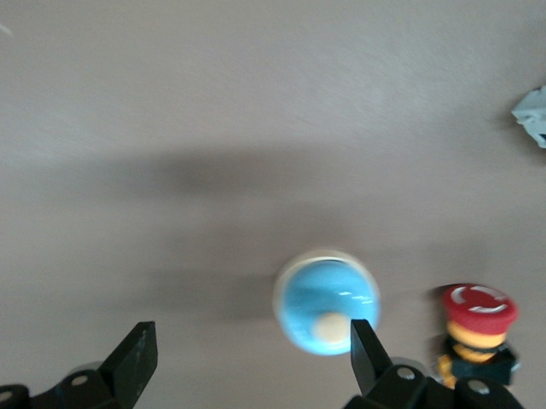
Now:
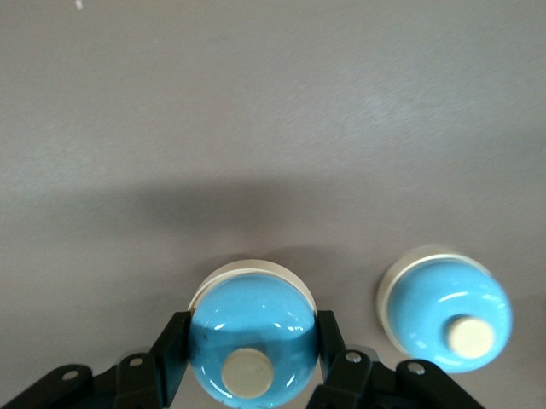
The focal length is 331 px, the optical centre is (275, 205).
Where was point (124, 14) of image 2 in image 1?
[39, 37]
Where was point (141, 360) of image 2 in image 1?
on the gripper
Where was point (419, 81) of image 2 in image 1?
[306, 103]
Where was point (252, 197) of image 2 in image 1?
[164, 203]
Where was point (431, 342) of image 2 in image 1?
[299, 332]
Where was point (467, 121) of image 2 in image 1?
[350, 140]
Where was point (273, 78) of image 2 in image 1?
[177, 99]
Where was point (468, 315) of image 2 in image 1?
[330, 311]
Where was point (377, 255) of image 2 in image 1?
[274, 255]
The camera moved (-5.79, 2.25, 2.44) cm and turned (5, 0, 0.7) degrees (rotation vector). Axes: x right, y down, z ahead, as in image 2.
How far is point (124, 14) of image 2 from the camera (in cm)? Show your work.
Match in image 1: (39, 37)
Lens distortion: small
Corrected for the turn = (39, 37) rotated by (-5, 0, -0.7) degrees = (46, 75)
Parallax in x = 46 - 124 = -78 px
Pixels from centre = 46 - 275 = -229 px
Depth = (focal length * move right - pixels from centre * move ahead) / parallax = (331 * (-5.79) - (-229) * 2.44) / (-78) = (-1916.49 - (-558.76)) / (-78) = -1357.73 / (-78) = 17.4 cm
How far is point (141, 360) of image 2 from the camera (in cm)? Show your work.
Match in image 1: it moves with the camera, so can't triangulate
Estimated depth ~ 11.2 cm
